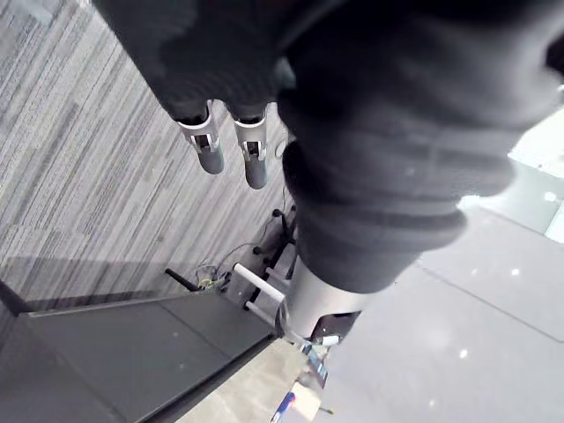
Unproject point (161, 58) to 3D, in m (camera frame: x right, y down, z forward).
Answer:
(-0.037, -0.047, 0.077)

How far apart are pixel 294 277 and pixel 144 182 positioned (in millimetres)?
1024

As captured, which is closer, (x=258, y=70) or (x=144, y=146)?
(x=258, y=70)

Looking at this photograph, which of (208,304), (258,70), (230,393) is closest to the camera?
(258,70)

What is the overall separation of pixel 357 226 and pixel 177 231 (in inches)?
50.80

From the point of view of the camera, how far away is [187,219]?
1.26 metres

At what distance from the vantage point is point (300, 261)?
8.8cm

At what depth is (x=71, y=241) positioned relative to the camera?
0.83m

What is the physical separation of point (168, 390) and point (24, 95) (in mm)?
719

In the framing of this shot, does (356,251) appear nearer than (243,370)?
Yes

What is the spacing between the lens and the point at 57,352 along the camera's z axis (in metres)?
0.53

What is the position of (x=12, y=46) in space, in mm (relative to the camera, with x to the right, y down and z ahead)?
(-570, -359, 529)

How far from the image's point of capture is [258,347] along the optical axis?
919 mm

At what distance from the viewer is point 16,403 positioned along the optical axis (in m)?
0.54

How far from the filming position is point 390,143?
0.06 metres

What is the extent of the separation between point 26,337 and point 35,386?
4.04 inches

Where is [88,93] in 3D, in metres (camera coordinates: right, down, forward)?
(-0.524, -0.331, 0.692)

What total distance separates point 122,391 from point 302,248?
60.9 cm

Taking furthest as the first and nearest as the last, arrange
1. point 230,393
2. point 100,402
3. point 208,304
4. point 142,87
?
1. point 208,304
2. point 142,87
3. point 230,393
4. point 100,402

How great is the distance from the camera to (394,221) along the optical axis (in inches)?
2.51

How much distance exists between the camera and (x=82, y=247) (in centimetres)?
87.2

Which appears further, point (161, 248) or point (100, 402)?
point (161, 248)

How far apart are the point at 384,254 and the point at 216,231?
1519mm
